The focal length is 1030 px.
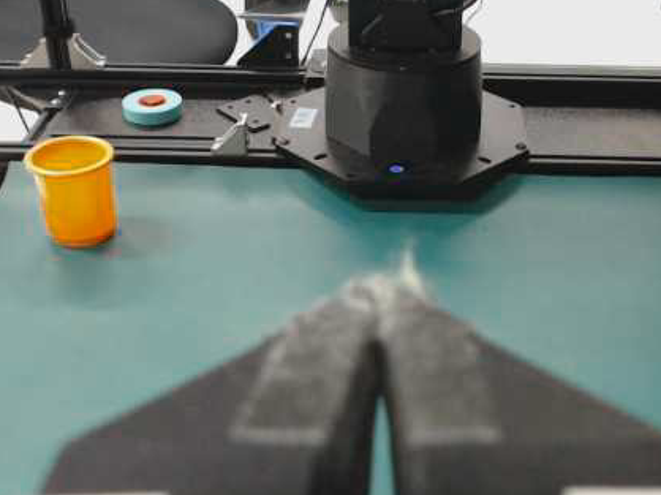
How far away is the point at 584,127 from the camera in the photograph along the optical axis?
2.950 ft

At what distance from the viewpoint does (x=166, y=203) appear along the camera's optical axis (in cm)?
79.3

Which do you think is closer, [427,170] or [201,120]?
[427,170]

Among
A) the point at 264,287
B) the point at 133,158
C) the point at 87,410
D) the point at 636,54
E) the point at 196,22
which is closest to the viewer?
the point at 87,410

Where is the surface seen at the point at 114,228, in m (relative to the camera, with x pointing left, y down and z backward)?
(0.156, -0.014, -0.757)

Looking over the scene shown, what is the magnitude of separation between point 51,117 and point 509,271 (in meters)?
0.45

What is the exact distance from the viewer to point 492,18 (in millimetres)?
1167

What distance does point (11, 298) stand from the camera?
0.68m

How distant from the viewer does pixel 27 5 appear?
71.70 inches

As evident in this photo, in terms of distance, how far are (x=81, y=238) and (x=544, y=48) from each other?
22.30 inches

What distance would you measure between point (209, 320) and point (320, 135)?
9.17 inches

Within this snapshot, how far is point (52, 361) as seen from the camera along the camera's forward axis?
2.031ft

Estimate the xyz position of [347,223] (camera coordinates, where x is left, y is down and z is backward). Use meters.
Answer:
(-0.012, -0.018, -0.761)

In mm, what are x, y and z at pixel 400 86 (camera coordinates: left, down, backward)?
(-51, -117, -745)

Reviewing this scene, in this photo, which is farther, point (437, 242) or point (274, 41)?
point (274, 41)

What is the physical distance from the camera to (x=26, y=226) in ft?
2.50

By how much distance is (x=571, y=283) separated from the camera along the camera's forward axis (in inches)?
26.98

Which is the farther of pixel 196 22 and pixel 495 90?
pixel 196 22

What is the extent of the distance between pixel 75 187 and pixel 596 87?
1.615 ft

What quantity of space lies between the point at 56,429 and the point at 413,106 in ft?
1.14

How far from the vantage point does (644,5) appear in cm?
121.1

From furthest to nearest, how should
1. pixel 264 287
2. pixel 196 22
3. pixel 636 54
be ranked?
pixel 196 22, pixel 636 54, pixel 264 287

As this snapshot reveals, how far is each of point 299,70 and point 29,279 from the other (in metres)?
0.37
